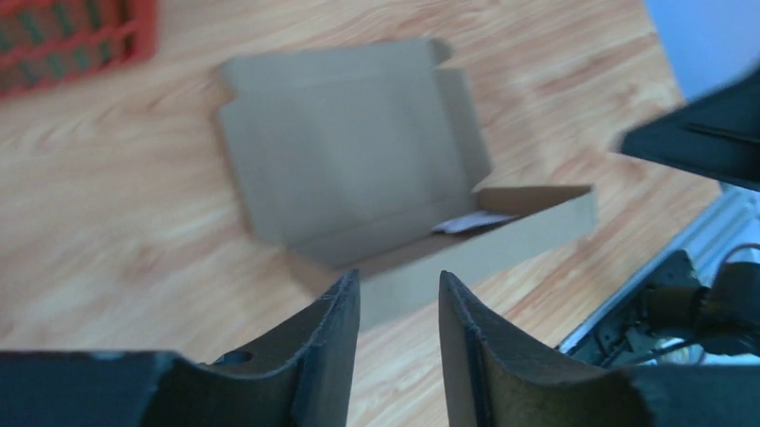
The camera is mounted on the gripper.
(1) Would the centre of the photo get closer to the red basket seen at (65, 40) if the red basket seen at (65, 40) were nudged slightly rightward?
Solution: Yes
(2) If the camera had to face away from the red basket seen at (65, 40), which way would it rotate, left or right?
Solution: Right
